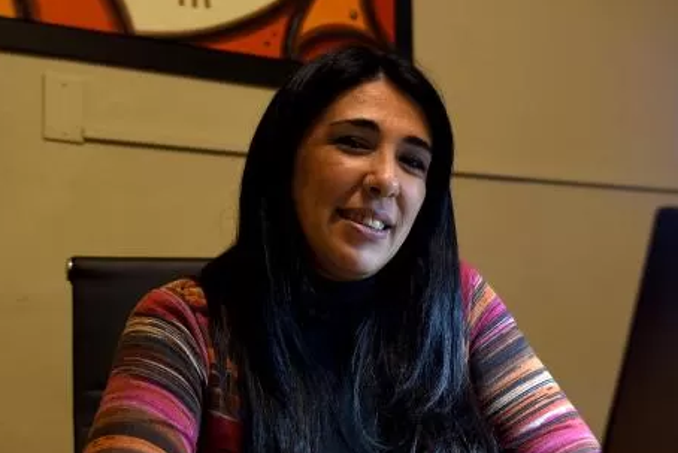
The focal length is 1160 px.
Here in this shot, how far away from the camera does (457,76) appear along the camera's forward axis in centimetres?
256

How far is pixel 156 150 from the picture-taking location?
2159 millimetres

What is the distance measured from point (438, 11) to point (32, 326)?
1127 millimetres

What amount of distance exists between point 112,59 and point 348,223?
805 millimetres

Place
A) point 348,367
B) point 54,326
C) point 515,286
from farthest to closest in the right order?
point 515,286
point 54,326
point 348,367

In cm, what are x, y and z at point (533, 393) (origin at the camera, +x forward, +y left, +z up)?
(150, -25, -22)

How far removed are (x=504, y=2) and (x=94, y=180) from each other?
42.3 inches

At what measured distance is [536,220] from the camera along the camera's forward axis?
2.61 m

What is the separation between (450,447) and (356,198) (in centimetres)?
34

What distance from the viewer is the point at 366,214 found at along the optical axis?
1495 mm

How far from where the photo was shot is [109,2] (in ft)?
6.97

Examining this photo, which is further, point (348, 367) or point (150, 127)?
point (150, 127)

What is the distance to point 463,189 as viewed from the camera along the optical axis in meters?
2.51

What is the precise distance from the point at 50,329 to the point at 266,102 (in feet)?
2.06

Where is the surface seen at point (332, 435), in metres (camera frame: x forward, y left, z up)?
(1.40, 0.01, -0.25)

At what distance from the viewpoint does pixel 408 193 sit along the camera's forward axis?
155 centimetres

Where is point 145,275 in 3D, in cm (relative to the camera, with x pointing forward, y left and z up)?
(158, 26, -7)

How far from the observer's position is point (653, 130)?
9.32ft

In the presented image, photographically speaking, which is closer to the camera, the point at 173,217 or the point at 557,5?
the point at 173,217

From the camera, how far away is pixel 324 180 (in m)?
1.52

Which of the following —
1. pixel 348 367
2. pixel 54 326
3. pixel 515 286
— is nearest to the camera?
pixel 348 367

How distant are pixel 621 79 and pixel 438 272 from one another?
4.66 ft

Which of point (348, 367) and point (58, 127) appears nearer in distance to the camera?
point (348, 367)
